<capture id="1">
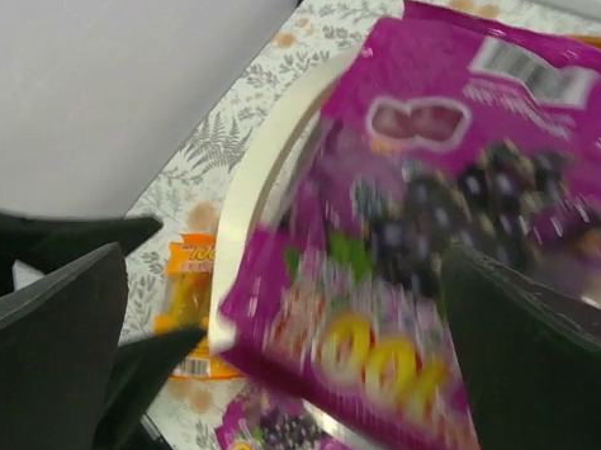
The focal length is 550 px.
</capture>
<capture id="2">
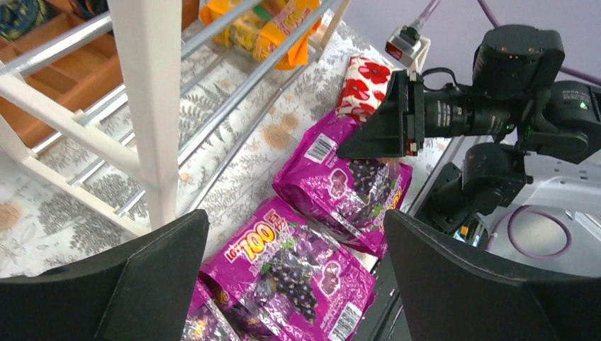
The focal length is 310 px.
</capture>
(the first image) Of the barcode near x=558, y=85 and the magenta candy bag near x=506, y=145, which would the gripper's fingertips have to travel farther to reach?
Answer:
the barcode
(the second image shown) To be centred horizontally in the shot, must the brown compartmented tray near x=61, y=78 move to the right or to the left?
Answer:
right
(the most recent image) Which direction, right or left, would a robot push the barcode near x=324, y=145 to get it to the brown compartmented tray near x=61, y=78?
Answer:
left
